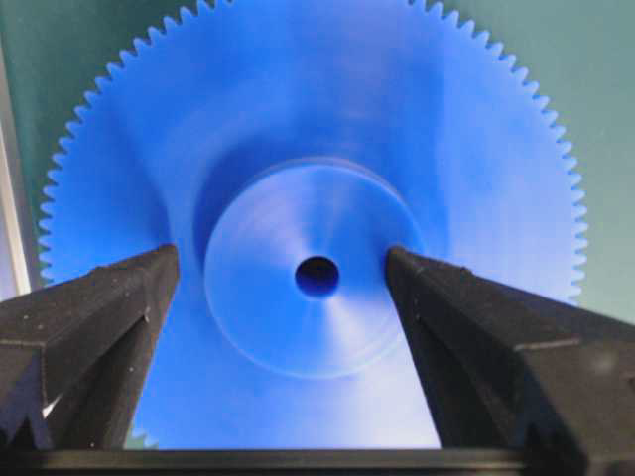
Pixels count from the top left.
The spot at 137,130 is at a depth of 17.9 cm.
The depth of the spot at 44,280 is 19.3 cm.
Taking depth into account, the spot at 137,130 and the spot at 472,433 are 12.0 cm apart.
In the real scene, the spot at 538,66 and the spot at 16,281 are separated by 16.8 cm, point to point.
